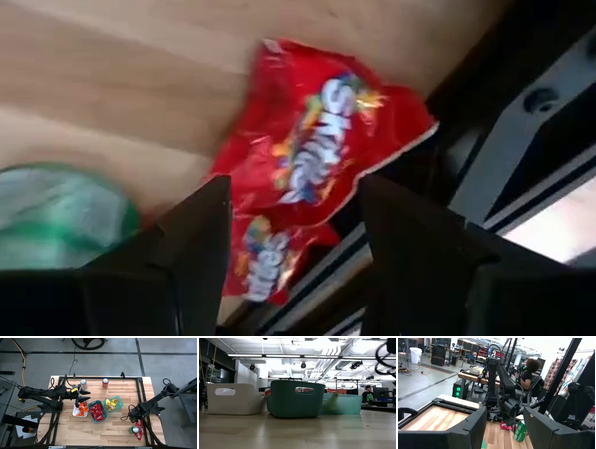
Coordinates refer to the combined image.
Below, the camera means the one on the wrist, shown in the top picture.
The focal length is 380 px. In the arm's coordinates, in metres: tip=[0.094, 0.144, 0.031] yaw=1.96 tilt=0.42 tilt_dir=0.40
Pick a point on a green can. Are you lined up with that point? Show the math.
Green can: at (37, 221)
Going straight down, the gripper lands at: (297, 124)
Gap right in the picture: about -0.093 m
Gap up in the picture: about -0.028 m
Picture right, in the arm's axes = (cos(yaw), sin(yaw)) = (cos(1.96), sin(1.96)) = (-0.379, 0.925)
Picture up, in the arm's axes = (-sin(yaw), cos(yaw)) = (-0.925, -0.379)
Move = gap right * picture right + gap up * picture up = -0.093 * (-0.379, 0.925) + (-0.028) * (-0.925, -0.379) = (0.061, -0.075) m
Target = tip + move = (0.094, 0.144) + (0.061, -0.075) = (0.155, 0.069) m
Length of the move = sqrt(0.061^2 + (-0.075)^2) = 0.097 m
Lined up (within 0.02 m)? 0.097 >= 0.02, so no
